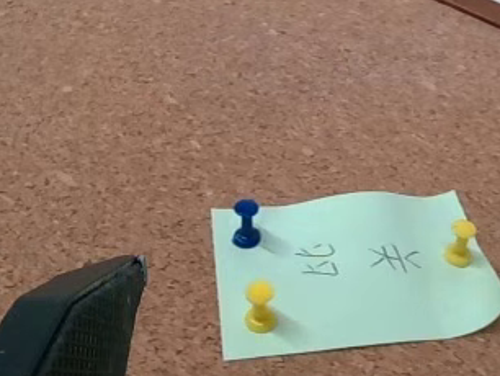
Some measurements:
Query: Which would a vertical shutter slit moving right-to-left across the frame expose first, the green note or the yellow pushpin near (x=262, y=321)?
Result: The green note.
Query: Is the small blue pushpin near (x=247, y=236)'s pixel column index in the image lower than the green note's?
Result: Yes.
